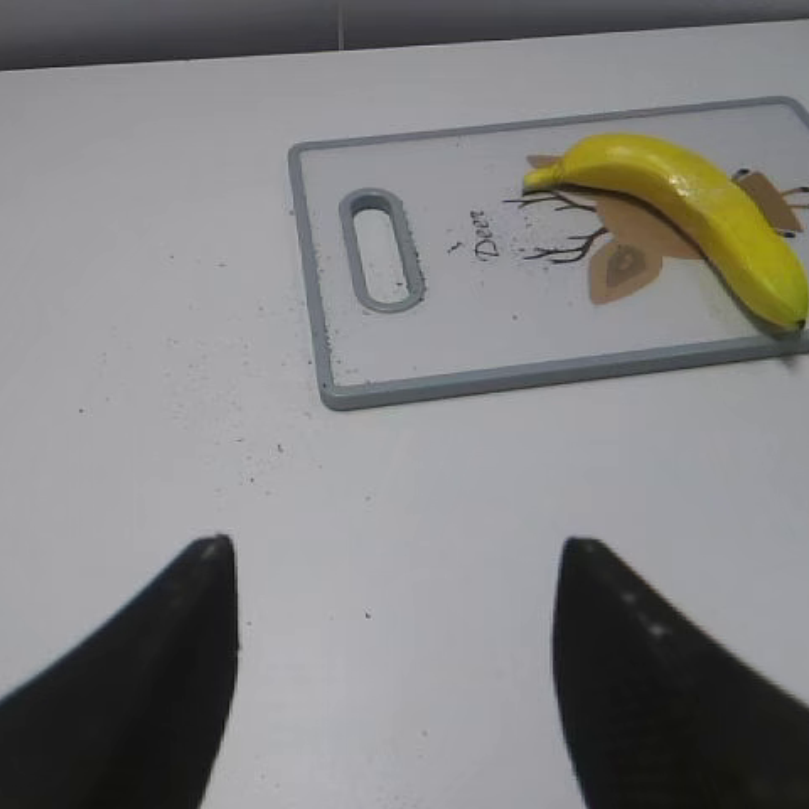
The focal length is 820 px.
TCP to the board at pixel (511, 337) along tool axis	13.0 in.
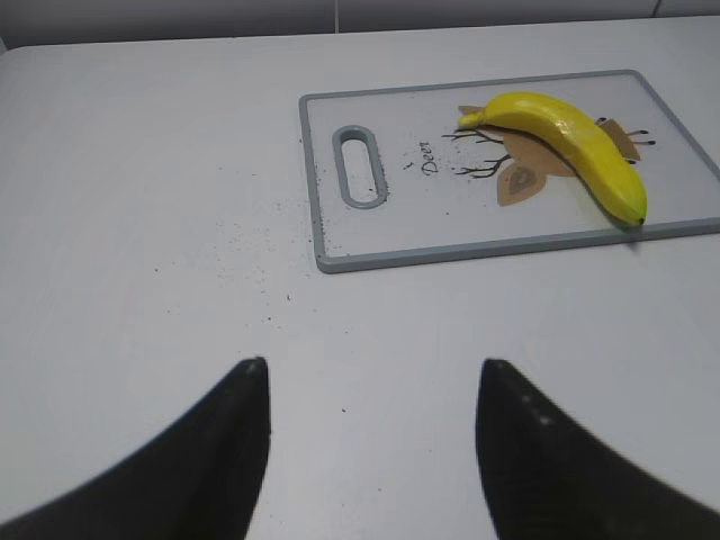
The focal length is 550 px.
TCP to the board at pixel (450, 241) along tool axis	12.4 in.
